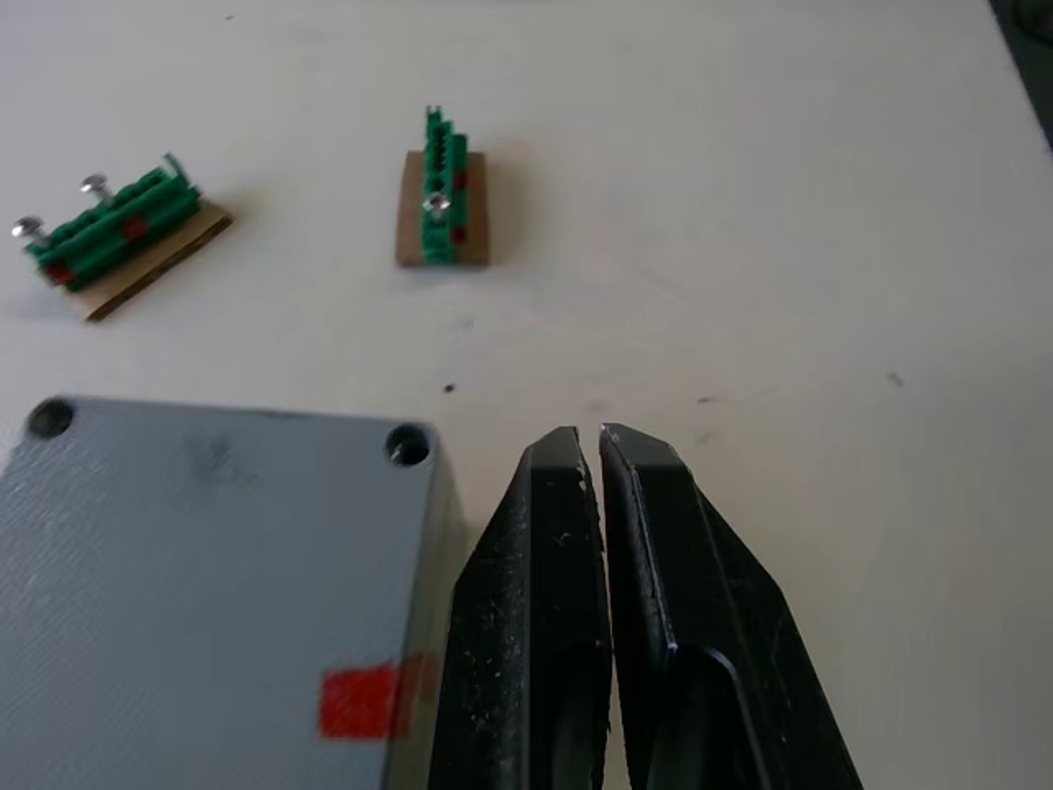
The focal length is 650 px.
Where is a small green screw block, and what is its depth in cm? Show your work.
Pixel: (445, 185)
Edges: (422, 185), (466, 185)
Span in the image = 466 − 422 = 44 px
Real span ≈ 1.3 cm
Distance = focal length × real span ÷ span in the image = 650 × 1.3 ÷ 44 = 19.2 cm
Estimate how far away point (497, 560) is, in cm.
7.1
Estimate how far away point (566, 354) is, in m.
0.178
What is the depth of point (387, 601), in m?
0.096
